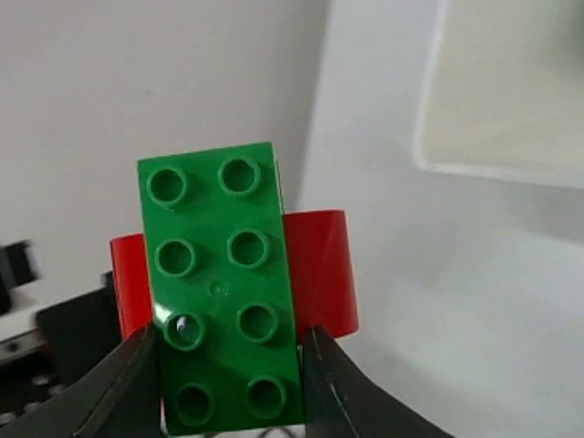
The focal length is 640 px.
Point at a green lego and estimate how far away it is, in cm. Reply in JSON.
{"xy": [213, 211], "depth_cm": 13.9}
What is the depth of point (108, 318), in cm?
31.2
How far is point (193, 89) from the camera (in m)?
0.70
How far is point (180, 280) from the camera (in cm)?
13.8
